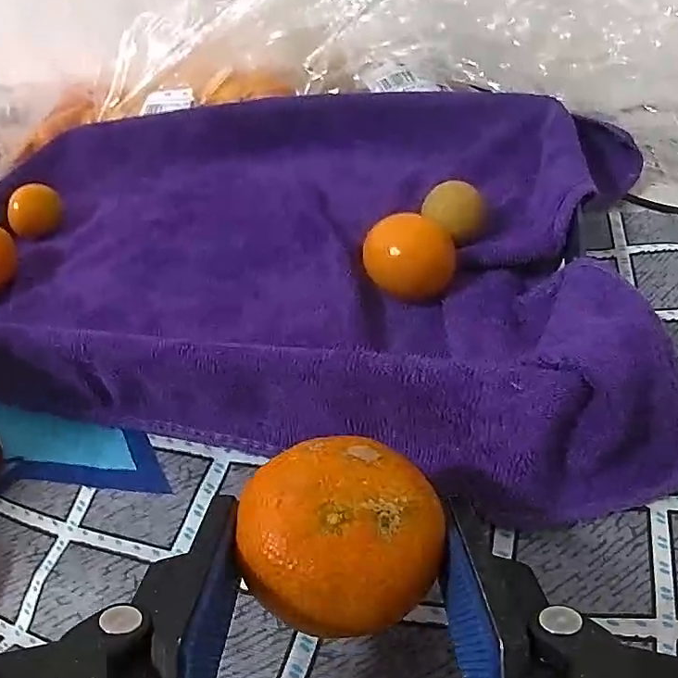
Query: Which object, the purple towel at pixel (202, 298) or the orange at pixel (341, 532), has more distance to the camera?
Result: The purple towel.
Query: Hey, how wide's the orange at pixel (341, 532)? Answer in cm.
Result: 3.9 centimetres.
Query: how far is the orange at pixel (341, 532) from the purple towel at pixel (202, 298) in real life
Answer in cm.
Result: 15.1 centimetres.
